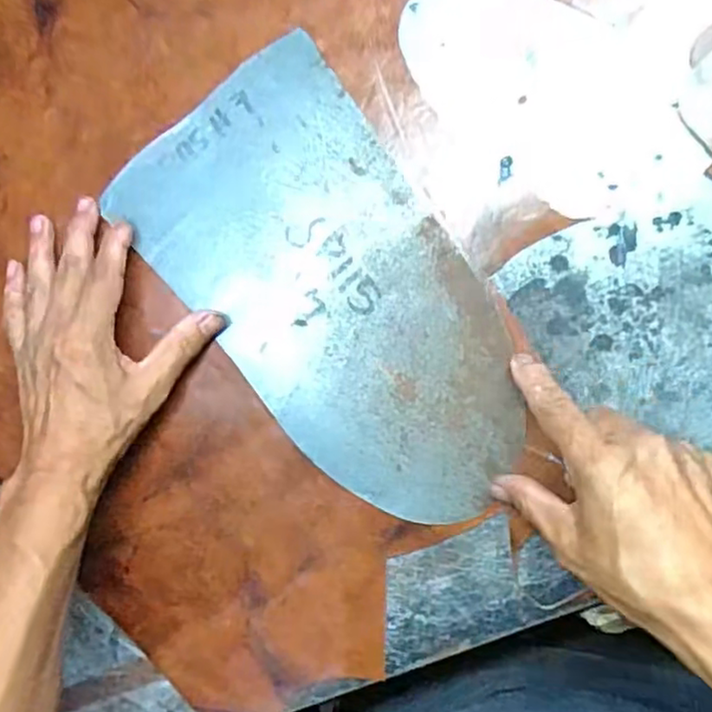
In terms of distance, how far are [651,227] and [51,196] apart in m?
0.368

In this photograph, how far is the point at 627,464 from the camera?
31.2cm

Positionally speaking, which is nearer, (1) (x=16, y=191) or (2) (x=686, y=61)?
(2) (x=686, y=61)

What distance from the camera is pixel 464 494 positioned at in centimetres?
39.6

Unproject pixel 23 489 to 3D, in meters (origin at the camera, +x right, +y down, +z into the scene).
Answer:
(-0.178, 0.072, 0.364)

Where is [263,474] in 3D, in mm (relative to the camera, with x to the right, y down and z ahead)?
(-56, 72, 413)

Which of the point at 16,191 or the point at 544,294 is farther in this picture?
the point at 16,191

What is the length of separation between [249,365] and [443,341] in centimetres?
11.8

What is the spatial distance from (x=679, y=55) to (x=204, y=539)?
0.400 meters

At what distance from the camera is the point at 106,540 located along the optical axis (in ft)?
1.392

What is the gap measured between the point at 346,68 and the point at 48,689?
375mm

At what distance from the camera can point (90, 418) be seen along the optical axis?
0.377 m

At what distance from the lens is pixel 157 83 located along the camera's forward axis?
422 mm

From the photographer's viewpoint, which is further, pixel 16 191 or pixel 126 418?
pixel 16 191

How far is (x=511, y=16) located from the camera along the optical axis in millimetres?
400

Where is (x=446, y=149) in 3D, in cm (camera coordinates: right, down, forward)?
(5.4, -12.2, 40.1)

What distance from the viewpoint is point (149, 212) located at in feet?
1.385

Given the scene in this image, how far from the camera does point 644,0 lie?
0.392 meters

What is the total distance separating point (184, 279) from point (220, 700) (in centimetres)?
25.9

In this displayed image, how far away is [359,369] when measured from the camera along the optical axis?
40.5cm

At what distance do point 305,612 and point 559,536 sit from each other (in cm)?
16.4
